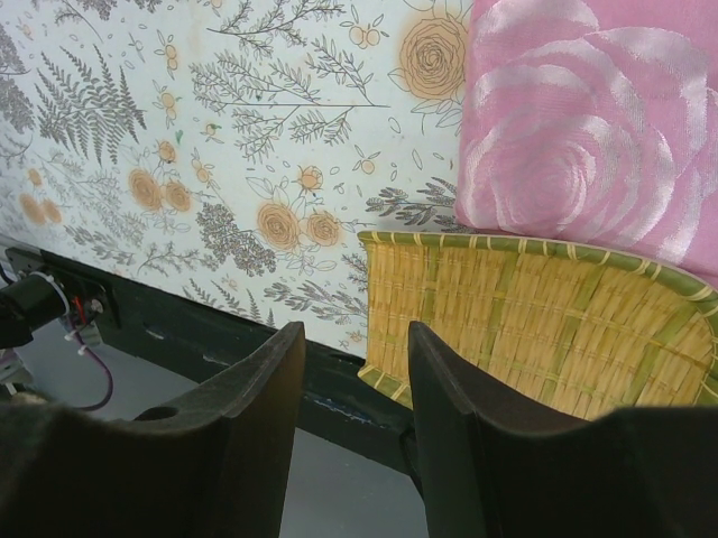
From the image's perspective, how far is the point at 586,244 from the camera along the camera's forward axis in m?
0.218

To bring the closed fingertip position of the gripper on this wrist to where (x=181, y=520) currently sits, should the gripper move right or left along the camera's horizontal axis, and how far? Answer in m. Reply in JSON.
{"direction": "left", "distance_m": 0.022}

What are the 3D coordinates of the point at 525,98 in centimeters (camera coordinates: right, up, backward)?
(8.1, 8.6, -21.4)

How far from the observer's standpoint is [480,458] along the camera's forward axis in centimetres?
6.0

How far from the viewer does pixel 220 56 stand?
299 millimetres

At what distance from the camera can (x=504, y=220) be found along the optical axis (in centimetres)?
23.9

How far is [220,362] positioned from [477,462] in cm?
45.9

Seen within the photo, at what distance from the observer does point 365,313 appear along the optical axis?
0.353 m

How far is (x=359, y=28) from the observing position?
0.249 m

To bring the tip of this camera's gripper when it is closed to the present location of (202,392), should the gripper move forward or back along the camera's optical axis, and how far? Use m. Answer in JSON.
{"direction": "back", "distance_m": 0.064}

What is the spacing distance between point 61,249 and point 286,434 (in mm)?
536

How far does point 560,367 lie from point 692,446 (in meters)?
0.281

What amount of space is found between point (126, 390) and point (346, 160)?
1.772ft

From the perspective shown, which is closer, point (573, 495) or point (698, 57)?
point (573, 495)

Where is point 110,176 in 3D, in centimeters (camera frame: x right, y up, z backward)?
(-23.6, 9.3, -41.5)

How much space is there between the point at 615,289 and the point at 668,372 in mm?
59

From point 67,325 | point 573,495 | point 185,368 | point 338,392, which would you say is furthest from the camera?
point 67,325

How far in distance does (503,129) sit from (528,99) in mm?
18

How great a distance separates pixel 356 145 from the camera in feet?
0.936

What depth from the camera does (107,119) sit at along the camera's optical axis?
37.9cm

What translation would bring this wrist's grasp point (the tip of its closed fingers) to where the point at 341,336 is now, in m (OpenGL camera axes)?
(-0.014, -0.035, -0.229)

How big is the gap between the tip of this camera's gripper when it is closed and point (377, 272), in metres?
0.146

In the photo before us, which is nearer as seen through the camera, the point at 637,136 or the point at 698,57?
the point at 698,57

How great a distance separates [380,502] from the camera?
47.8 cm

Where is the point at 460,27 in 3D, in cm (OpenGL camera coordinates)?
(5.2, 12.8, -22.7)

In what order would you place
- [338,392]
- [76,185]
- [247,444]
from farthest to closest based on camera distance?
1. [76,185]
2. [338,392]
3. [247,444]

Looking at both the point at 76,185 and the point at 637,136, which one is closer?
the point at 637,136
